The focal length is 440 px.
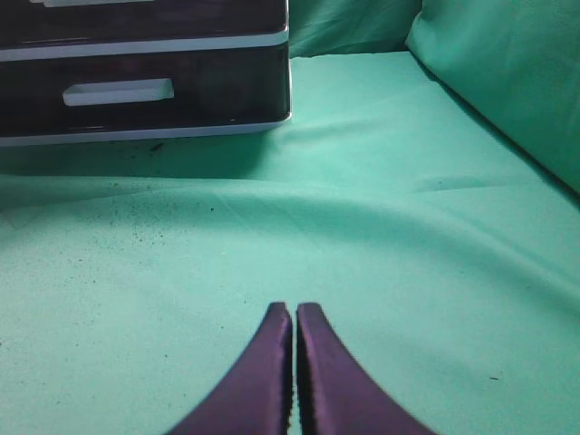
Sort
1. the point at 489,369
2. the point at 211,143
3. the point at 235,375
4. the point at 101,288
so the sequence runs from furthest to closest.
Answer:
the point at 211,143, the point at 101,288, the point at 489,369, the point at 235,375

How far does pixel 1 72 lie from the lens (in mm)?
436

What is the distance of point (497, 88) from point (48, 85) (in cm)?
44.3

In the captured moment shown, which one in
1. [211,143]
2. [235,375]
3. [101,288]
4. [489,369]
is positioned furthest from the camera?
[211,143]

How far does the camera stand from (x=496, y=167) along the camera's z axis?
1.329 ft

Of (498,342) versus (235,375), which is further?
(498,342)

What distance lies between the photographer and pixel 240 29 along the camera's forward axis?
1.371 ft

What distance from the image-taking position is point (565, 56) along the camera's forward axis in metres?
0.35

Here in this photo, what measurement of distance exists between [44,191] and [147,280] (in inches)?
6.38

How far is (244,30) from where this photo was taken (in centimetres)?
41.9

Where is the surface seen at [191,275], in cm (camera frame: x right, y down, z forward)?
(-7.0, 5.2, 31.1)

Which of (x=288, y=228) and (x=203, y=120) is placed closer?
(x=288, y=228)

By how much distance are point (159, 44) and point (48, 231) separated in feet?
0.64

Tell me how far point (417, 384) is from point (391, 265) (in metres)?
0.09

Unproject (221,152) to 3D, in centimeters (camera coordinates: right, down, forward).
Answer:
(-7.1, -4.9, 45.0)

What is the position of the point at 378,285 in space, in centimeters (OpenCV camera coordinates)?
(5.7, 5.6, 29.4)

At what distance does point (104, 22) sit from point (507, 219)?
385mm

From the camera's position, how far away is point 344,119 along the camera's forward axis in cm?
49.4

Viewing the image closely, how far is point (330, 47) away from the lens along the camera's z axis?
0.67 metres

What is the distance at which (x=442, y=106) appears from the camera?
503mm

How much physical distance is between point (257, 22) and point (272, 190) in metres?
0.16

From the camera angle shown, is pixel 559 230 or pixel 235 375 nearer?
pixel 235 375

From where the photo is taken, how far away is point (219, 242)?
0.34 m
